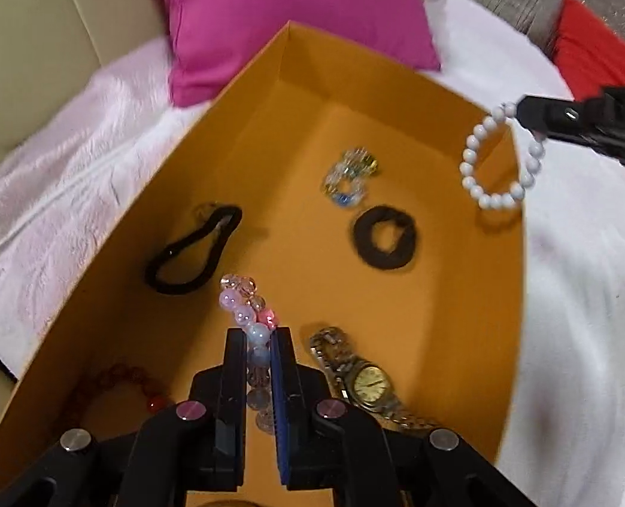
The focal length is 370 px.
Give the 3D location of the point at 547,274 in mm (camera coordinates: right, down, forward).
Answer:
(210, 19, 278)

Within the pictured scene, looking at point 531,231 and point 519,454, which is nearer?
point 519,454

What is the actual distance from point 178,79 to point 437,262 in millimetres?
243

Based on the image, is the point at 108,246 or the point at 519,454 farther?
the point at 519,454

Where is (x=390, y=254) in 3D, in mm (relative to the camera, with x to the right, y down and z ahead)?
(48, 1, 227)

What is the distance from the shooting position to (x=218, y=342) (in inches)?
7.08

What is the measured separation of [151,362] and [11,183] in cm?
16.2

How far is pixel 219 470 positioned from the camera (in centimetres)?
6.0

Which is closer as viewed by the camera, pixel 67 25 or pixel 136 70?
pixel 67 25

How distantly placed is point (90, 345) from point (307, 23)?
0.28 meters

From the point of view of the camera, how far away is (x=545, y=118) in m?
0.16

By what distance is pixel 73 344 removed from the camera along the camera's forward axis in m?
0.13

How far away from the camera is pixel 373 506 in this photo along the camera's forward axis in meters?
0.05

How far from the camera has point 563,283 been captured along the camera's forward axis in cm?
28.1

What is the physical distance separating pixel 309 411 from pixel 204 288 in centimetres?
12.7

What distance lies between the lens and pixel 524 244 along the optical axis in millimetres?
193

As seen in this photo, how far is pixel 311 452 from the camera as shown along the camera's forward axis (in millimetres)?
67

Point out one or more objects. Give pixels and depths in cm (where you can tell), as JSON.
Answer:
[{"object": "crystal bracelet", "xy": [348, 178]}, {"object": "gold watch", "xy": [364, 382], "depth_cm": 18.4}, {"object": "dark scrunchie", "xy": [384, 237], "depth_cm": 23.4}, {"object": "black hair tie", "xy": [192, 253]}, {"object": "open orange box", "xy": [516, 288], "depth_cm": 18.2}, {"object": "white bead bracelet", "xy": [471, 168]}]
